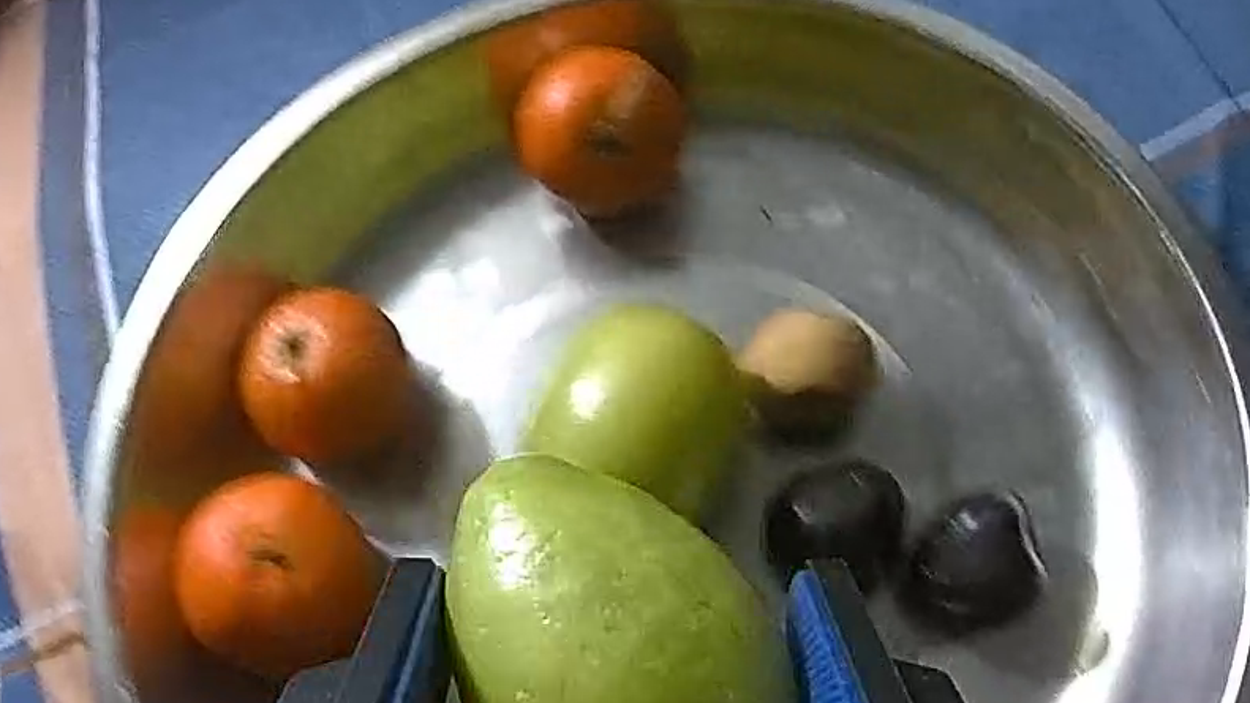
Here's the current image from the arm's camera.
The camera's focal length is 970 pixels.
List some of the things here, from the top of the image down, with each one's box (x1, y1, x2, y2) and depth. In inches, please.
green apple: [521, 302, 747, 520]; 6.5 in
dark purple fruit: [763, 460, 905, 589]; 6.7 in
dark purple fruit: [902, 493, 1045, 627]; 6.4 in

